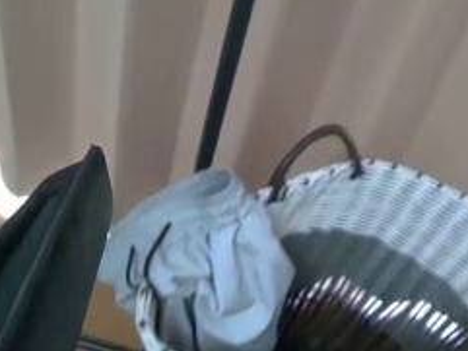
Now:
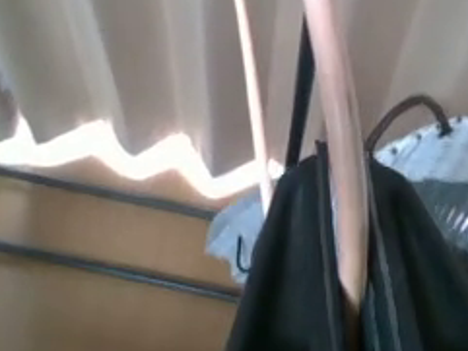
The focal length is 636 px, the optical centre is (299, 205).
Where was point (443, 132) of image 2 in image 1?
[356, 173]
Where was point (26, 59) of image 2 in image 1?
out of view
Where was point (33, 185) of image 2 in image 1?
out of view
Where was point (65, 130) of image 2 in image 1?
out of view
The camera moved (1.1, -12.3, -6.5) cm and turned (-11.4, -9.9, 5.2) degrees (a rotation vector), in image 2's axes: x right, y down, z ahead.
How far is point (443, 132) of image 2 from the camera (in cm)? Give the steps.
Same point in image 1: (356, 173)
Lens distortion: small
With the camera's turn undone = (356, 173) rotated by (11.4, 9.9, -5.2) degrees = (464, 29)
Disparity in y = 29 − 132 = -103 px
Pixels from centre = 29 − 205 = -176 px
Depth = (focal length × move down − pixels from centre × move ahead) ÷ disparity = (636 × (-12.3) − (-176) × (-6.5)) ÷ (-103) = (-7822.8 − 1144) ÷ (-103) = -8966.8 ÷ (-103) = 87.1 cm
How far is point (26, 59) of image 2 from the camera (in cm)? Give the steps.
Same point in image 1: out of view, so can't triangulate
Estimated depth ≈ 112.1 cm
